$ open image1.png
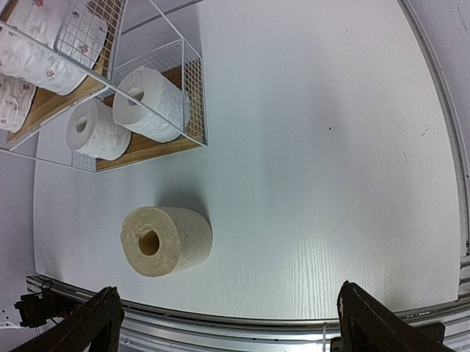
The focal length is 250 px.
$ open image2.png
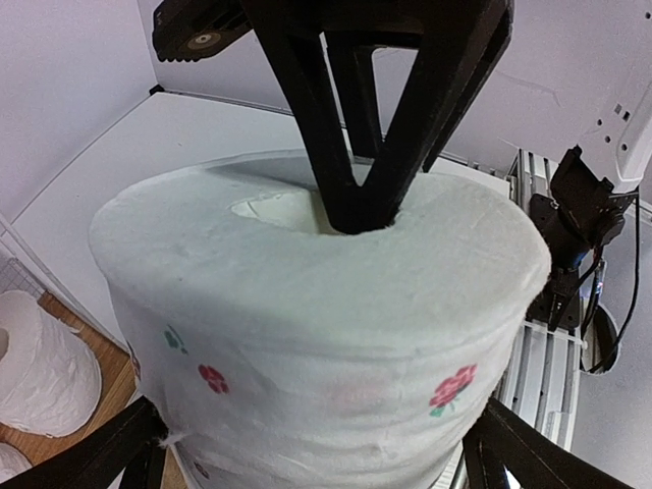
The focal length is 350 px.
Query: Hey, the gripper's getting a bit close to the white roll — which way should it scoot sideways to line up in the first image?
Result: Left
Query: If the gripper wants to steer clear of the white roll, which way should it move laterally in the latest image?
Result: Right
